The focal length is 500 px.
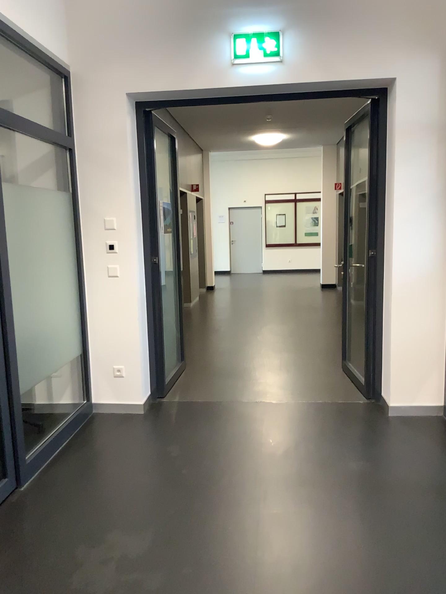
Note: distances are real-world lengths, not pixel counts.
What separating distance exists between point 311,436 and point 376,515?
95 centimetres

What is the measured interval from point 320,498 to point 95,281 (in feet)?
7.50

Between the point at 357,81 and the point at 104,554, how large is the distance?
129 inches

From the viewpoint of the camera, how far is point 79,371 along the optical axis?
13.1 ft

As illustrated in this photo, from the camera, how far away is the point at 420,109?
345 centimetres

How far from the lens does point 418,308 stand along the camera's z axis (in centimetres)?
360

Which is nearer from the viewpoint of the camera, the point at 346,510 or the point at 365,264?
the point at 346,510

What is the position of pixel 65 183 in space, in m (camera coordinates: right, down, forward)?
(-1.21, -0.85, 3.76)

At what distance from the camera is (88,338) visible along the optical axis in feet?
12.9

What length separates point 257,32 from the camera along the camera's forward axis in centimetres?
346

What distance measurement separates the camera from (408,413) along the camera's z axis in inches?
148

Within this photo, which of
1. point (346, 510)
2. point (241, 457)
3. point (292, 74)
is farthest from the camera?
point (292, 74)

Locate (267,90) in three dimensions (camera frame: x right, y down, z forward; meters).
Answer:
(0.31, -1.47, 3.55)

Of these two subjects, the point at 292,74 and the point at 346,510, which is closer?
the point at 346,510

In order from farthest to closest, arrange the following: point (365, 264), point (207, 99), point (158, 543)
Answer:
point (365, 264) → point (207, 99) → point (158, 543)

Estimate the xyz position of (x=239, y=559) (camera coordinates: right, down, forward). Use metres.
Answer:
(0.07, 1.17, 2.20)

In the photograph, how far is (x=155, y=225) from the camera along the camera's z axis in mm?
4000

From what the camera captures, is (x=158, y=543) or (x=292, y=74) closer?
(x=158, y=543)

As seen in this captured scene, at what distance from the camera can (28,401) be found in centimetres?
394

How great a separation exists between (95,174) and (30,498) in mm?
2278

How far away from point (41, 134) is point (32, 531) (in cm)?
231

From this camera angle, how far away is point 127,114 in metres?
3.64

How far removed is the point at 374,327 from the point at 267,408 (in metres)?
1.07
